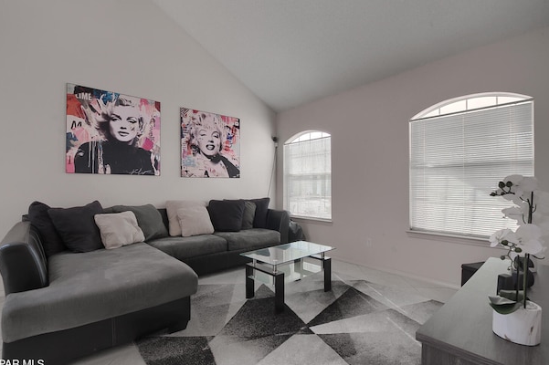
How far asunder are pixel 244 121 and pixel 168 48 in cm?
153

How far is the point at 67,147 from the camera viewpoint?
312 centimetres

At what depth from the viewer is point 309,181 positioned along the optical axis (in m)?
4.72

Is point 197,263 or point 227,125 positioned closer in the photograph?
point 197,263

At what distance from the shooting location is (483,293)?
1438 millimetres

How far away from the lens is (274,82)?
4.41 m

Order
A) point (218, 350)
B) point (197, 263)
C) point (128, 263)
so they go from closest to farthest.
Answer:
point (218, 350) < point (128, 263) < point (197, 263)

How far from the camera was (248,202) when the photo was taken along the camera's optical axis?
4368 mm

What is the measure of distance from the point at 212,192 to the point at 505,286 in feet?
12.0

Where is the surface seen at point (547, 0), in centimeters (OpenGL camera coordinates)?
(221, 147, -227)

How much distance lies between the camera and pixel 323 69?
3.78 metres

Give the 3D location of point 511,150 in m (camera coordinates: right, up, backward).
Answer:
(2.28, 0.31, -2.69)

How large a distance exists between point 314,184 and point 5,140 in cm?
388

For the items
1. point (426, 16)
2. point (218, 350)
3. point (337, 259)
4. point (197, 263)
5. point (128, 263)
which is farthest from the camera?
point (337, 259)

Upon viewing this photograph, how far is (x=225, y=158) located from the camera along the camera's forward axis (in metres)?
4.46

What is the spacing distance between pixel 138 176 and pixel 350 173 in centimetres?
290

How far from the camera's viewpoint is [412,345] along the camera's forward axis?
190 cm

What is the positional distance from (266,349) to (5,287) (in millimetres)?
1652

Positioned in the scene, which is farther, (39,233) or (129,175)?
(129,175)

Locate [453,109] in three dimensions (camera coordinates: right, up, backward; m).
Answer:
(1.99, 0.81, -3.10)

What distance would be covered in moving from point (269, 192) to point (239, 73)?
6.86ft

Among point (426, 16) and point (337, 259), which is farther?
point (337, 259)

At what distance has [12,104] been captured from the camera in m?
2.82
